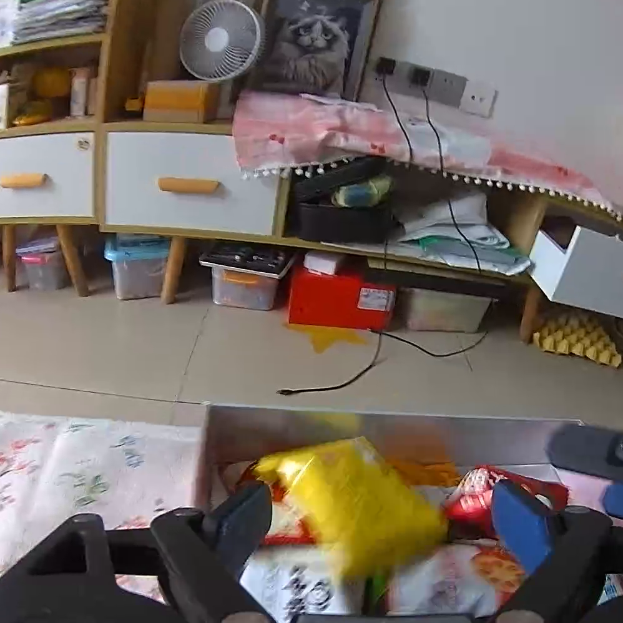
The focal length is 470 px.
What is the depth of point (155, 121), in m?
0.703
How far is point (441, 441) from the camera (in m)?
0.283
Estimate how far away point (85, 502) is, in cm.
21.0
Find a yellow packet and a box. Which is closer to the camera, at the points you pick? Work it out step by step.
Yellow packet: at (369, 520), depth ≈ 19.2 cm
Box: at (331, 300), depth ≈ 98.2 cm
Comparison: 19.2 < 98.2
Closer to the camera: yellow packet
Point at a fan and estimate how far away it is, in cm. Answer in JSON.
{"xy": [223, 33], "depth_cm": 69.9}
